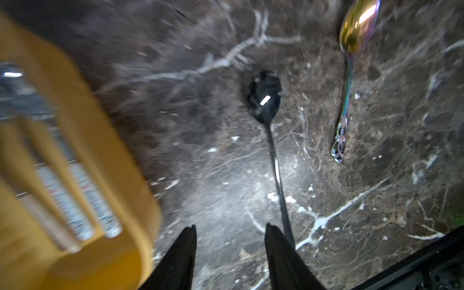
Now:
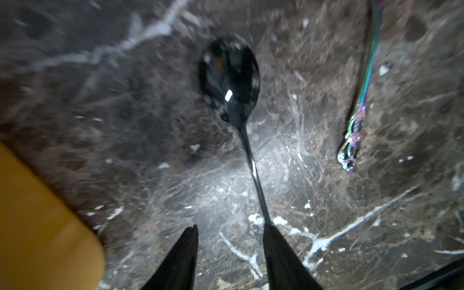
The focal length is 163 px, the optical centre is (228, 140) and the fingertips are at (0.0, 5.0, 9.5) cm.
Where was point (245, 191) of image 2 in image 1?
[266, 173]
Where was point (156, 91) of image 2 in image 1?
[215, 99]
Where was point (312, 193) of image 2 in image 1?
[313, 178]
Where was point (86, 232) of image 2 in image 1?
[150, 198]
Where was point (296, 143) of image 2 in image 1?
[303, 140]
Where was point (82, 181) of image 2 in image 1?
[154, 157]
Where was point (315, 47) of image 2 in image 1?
[314, 79]
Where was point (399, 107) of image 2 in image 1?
[368, 120]
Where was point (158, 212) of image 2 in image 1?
[203, 185]
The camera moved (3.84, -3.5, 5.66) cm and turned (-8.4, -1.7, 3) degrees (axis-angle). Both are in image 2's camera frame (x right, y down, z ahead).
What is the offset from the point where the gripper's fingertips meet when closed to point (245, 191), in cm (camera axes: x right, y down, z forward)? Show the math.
Same point in image 1: (266, 173)
Lens distortion: small
Without the rotation = (266, 173) rotated by (8.4, 1.7, -3) degrees = (271, 147)
Shift in y = 147 - 191 = -44 px
Pixels from centre = 147 - 140 = 7 px
Depth = (focal length · move down - pixels from centre · move ahead) / shift = (163 · (-3.5) - 7 · 5.66) / (-44) = (-570.5 - 39.62) / (-44) = -610.12 / (-44) = 13.9 cm
Right of the camera ≈ 1.5 cm
Down from the camera ≈ 4.0 cm
Offset = (right, down, depth) - fingertips = (1.5, 4.0, 13.9) - (0.0, 5.0, 9.5) = (1.5, -1.0, 4.4) cm
Between the fingers? no
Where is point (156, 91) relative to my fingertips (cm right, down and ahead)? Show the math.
Same point in image 1: (215, 99)
Lens distortion: small
Without the rotation = (215, 99) rotated by (8.4, 1.7, -3) degrees = (216, 73)
Shift in x = 216 - 156 = 60 px
Pixels from centre = 216 - 228 = -12 px
Depth = (focal length · move right - pixels from centre · move ahead) / shift = (163 · 3.84 - (-12) · 5.66) / 60 = (625.92 - (-67.92)) / 60 = 693.84 / 60 = 11.6 cm
Right of the camera ≈ -5.1 cm
Down from the camera ≈ -3.3 cm
Offset = (right, down, depth) - fingertips = (-5.1, -3.3, 11.6) - (0.0, 5.0, 9.5) = (-5.1, -8.3, 2.1) cm
Between the fingers? no
